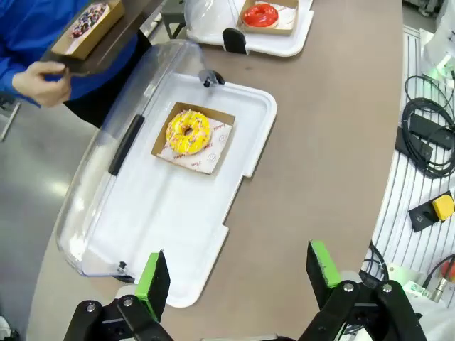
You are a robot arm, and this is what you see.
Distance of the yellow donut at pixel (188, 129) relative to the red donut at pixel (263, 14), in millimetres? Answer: Approx. 349 millimetres
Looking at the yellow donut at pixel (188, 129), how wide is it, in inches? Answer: Approx. 3.7 inches
